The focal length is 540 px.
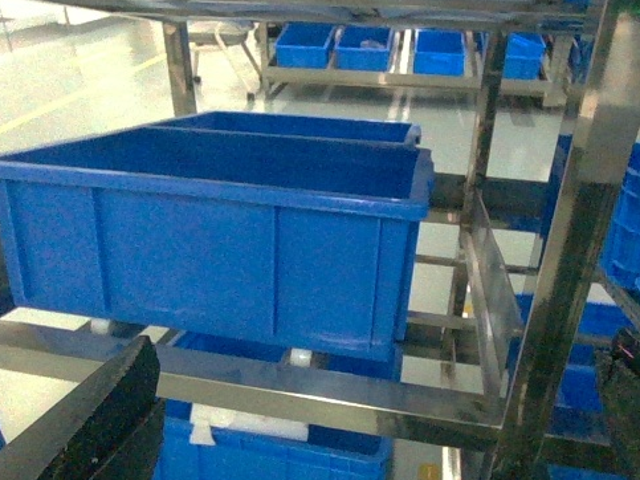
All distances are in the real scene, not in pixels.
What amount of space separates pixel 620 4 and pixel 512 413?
0.324 meters

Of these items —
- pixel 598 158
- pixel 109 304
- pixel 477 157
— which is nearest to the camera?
pixel 598 158

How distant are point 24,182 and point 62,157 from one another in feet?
0.443

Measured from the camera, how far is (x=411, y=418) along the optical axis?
0.489 meters

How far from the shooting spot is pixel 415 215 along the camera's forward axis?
465mm

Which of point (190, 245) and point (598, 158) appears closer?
point (598, 158)

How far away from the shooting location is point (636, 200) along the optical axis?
2.349ft

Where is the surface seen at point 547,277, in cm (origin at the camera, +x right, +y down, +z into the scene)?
(16.6, 2.8, 38.5)

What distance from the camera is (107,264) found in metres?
0.574

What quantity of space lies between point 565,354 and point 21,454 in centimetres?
41.7

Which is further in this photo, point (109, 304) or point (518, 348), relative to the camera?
point (109, 304)

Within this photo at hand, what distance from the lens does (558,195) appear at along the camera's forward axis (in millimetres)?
355

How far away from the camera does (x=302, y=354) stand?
1.828ft

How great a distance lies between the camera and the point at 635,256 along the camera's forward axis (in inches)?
28.35

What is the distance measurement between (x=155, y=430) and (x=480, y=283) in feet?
2.442

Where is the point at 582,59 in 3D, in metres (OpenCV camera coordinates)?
(0.170, -0.118, 0.340)

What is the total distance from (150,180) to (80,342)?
200 mm

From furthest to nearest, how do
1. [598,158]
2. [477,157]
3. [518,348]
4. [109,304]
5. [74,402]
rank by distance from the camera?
[477,157]
[109,304]
[518,348]
[598,158]
[74,402]

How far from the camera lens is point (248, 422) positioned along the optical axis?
772mm

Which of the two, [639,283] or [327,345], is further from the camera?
[639,283]

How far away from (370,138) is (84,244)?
0.675m

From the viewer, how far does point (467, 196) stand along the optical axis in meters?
1.136

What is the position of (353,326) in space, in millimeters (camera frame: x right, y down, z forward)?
(33, 86, 530)
